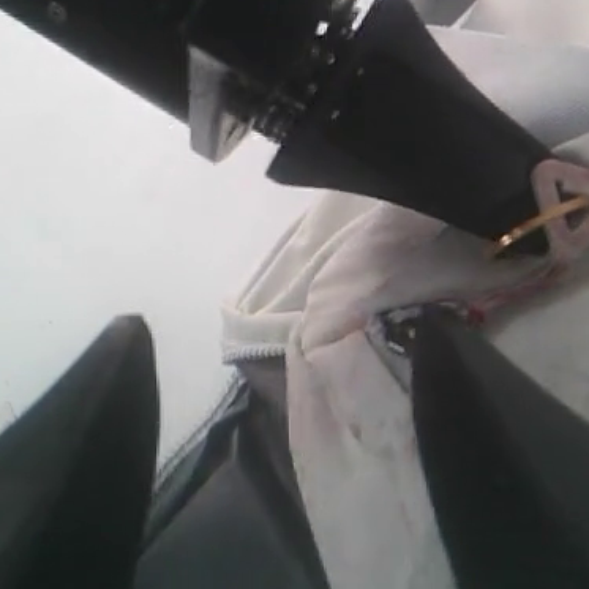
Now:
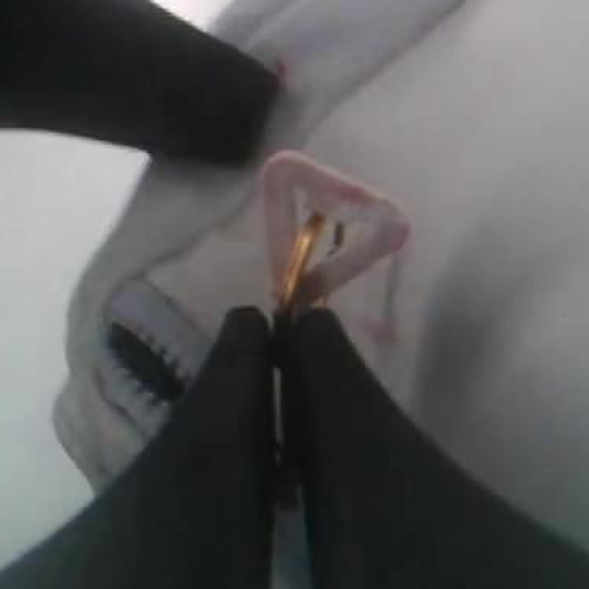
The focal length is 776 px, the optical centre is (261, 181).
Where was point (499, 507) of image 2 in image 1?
on the gripper
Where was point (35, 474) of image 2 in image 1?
hidden
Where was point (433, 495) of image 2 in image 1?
on the gripper
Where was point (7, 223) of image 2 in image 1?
[108, 160]
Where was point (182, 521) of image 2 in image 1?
on the gripper
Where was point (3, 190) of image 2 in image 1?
[104, 130]
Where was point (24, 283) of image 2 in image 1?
[127, 213]
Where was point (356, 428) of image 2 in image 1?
on the gripper
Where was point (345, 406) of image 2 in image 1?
on the gripper
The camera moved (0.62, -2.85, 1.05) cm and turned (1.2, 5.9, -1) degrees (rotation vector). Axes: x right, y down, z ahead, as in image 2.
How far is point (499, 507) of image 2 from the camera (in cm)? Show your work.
In image 1: it moves with the camera, so can't triangulate
Depth by eye: about 6.7 cm
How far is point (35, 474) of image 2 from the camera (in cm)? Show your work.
In image 1: hidden, so can't triangulate
Depth by eye: about 35.6 cm
